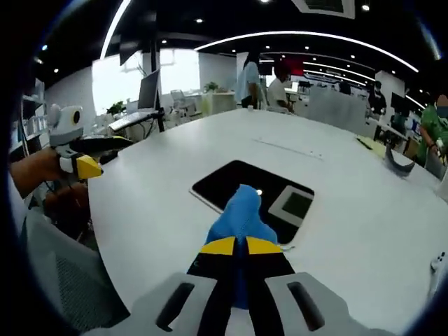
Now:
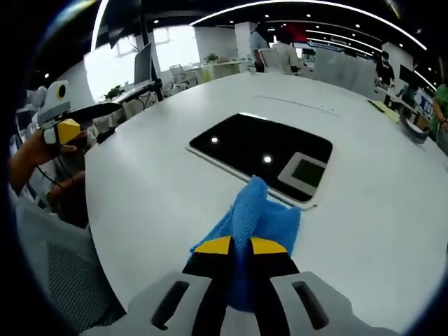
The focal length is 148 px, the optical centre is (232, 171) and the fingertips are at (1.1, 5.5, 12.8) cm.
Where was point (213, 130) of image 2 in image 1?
[214, 175]
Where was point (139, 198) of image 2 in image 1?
[147, 232]
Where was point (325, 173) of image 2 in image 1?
[307, 216]
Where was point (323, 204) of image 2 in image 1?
[304, 243]
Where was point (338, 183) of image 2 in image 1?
[317, 225]
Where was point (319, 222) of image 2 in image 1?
[301, 258]
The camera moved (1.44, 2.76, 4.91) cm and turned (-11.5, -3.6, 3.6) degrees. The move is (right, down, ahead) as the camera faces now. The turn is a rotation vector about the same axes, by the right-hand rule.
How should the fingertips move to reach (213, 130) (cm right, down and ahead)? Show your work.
Match in image 1: (214, 175)
Lens distortion: too large to triangulate
Estimated depth: about 29.3 cm
Right of the camera: about -4.0 cm
Down from the camera: about -8.4 cm
Offset = (right, down, depth) - fingertips = (-4.0, -8.4, 29.3) - (1.1, 5.5, 12.8) = (-5.1, -13.9, 16.5) cm
Between the fingers? no
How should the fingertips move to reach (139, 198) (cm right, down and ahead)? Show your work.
Match in image 1: (147, 232)
Lens distortion: noticeable, but triangulation still works here
Corrected for the turn = (147, 232) rotated by (11.5, 3.6, -3.6) degrees = (166, 203)
Shift in x = 166 - 139 = 27 px
Pixels from centre = 166 - 232 = -66 px
Depth = (focal length * move right - pixels from centre * move ahead) / shift = (148 * 1.44 - (-66) * 4.91) / 27 = (213.12 - (-324.06)) / 27 = 537.18 / 27 = 19.9 cm
Right of the camera: about -14.8 cm
Down from the camera: about 4.3 cm
Offset = (right, down, depth) - fingertips = (-14.8, 4.3, 19.9) - (1.1, 5.5, 12.8) = (-15.9, -1.2, 7.1) cm
Between the fingers? no
